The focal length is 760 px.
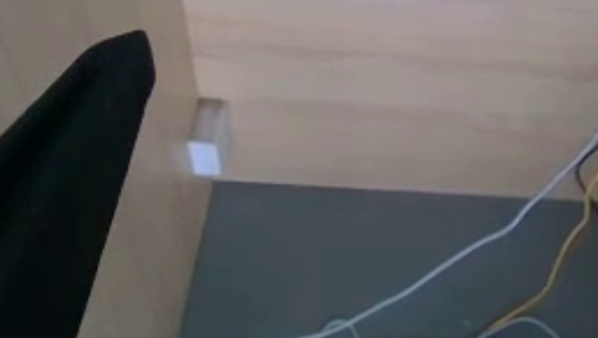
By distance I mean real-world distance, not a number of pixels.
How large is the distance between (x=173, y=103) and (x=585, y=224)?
744mm

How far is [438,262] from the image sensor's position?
4.291ft

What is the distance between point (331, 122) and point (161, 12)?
14.91 inches

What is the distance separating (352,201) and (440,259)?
187 millimetres

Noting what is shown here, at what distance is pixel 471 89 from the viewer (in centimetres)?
116.8

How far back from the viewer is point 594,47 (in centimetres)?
107.2

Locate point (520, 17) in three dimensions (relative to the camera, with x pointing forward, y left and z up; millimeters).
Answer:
(1042, -317, 210)

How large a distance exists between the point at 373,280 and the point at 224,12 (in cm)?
50.9

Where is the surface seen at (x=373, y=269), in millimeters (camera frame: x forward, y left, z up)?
(1311, -135, -169)

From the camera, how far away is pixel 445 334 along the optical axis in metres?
1.245

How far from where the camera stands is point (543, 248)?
1.308 meters

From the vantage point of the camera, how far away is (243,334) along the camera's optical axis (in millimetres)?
1268

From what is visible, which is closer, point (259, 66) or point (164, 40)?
point (164, 40)

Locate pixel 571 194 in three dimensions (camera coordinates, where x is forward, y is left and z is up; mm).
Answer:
(1346, -497, -50)

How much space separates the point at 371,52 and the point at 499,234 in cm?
42.6

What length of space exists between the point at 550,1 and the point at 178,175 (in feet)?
1.928

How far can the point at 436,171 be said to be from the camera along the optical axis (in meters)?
1.343

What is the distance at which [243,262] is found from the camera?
133.0cm

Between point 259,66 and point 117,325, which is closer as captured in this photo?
point 117,325

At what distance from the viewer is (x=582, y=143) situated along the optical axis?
1241 millimetres
